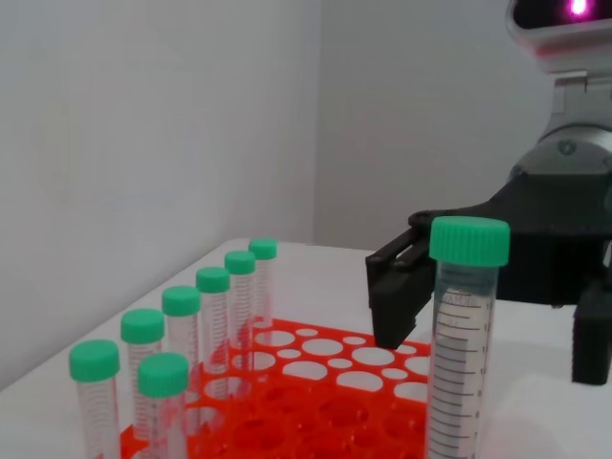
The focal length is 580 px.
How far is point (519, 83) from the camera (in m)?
1.03
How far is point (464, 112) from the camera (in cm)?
106.8
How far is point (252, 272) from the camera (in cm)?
38.8
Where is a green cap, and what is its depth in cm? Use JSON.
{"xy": [94, 359], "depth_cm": 25.4}
